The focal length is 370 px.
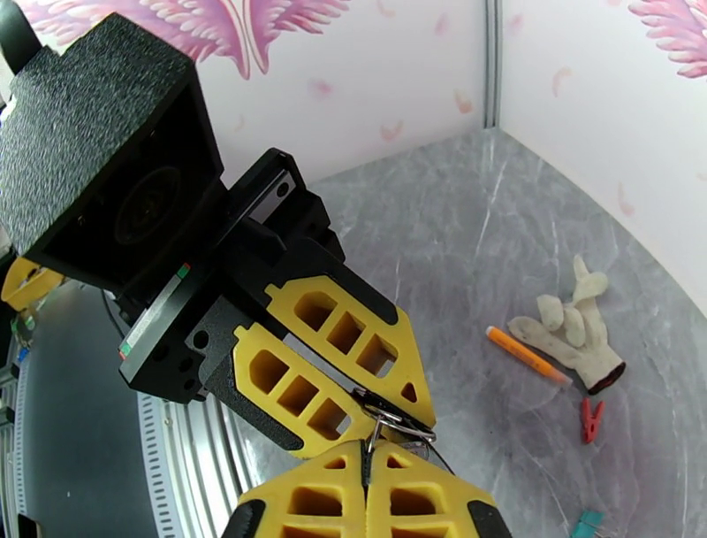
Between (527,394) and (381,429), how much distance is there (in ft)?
1.208

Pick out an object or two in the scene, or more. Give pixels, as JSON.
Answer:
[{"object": "keyring", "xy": [398, 418]}]

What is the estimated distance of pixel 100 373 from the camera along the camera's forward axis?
46.9 centimetres

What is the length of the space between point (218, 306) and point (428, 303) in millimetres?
419

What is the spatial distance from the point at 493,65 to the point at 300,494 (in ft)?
2.990

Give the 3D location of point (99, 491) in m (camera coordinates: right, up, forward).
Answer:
(-0.367, -0.306, 0.334)

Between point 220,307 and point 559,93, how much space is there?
757 millimetres

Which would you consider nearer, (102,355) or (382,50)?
(102,355)

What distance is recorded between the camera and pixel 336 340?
0.358 feet

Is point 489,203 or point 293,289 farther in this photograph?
point 489,203

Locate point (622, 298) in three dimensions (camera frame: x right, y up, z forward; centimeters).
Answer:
(39.4, -4.1, 45.8)

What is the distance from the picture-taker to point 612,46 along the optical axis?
425 mm

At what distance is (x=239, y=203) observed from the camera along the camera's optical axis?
12.1 cm

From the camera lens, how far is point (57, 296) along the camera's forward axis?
0.603m

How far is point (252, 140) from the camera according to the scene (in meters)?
0.668

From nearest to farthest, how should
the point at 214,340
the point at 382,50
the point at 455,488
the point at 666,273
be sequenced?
the point at 455,488 < the point at 214,340 < the point at 666,273 < the point at 382,50

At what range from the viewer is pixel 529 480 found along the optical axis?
325 millimetres

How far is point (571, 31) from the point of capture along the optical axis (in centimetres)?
49.4
